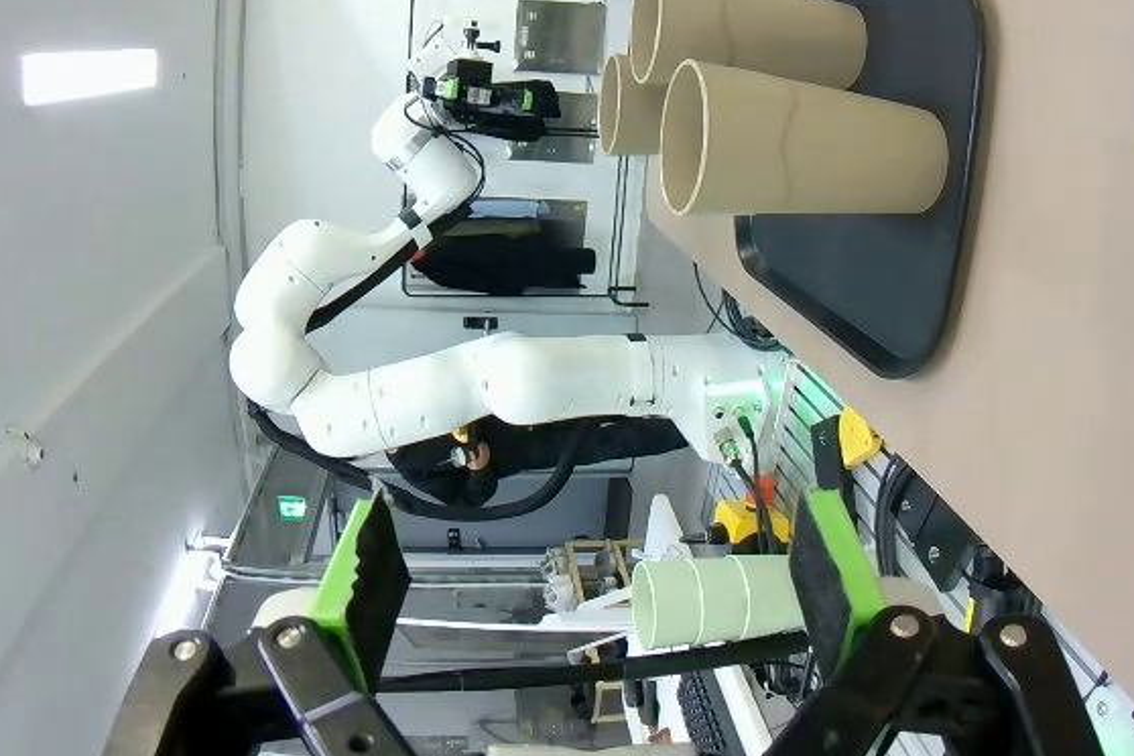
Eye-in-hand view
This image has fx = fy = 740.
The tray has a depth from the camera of 417 mm.
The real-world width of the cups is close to 73 mm.
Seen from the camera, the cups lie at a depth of 374 mm.
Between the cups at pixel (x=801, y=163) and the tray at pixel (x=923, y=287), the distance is 119 mm.
